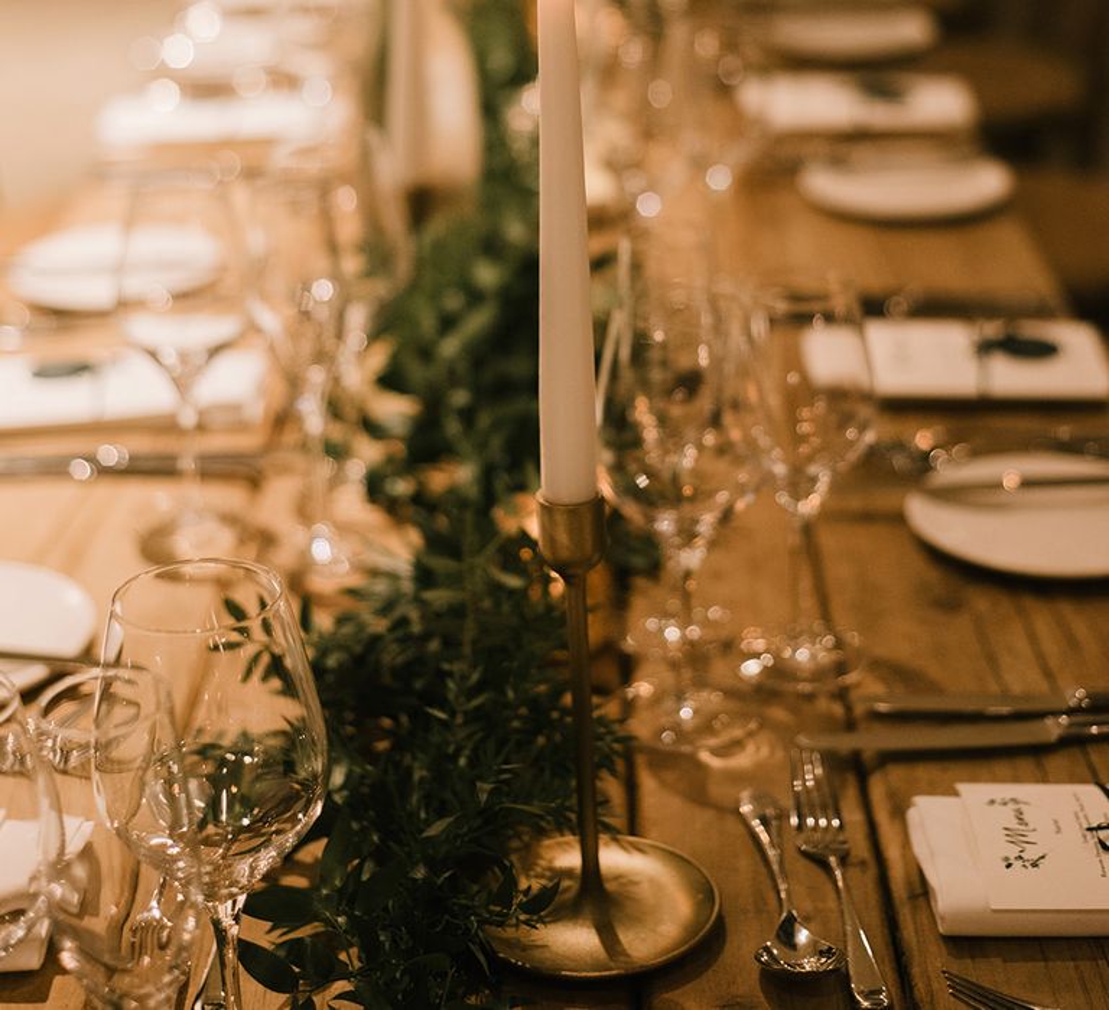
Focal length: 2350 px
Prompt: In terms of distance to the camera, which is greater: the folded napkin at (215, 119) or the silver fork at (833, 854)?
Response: Depth comparison of the folded napkin at (215, 119) and the silver fork at (833, 854): the farther is the folded napkin.

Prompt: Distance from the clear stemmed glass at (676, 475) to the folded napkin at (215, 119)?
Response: The folded napkin at (215, 119) and the clear stemmed glass at (676, 475) sit about 1067 mm from each other.

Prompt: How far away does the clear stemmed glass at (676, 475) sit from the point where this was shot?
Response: Seen from the camera, the clear stemmed glass at (676, 475) lies at a depth of 1093 mm.

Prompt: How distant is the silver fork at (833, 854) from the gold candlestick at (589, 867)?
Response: The straight-line distance between the gold candlestick at (589, 867) and the silver fork at (833, 854) is 116 mm.

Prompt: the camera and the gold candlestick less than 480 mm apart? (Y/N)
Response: N

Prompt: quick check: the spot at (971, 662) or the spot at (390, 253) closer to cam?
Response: Of the spot at (971, 662) and the spot at (390, 253), the camera is closer to the spot at (971, 662).

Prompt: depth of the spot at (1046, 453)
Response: The depth of the spot at (1046, 453) is 1343 mm.

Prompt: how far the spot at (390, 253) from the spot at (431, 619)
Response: The spot at (390, 253) and the spot at (431, 619) sit about 360 mm from each other.

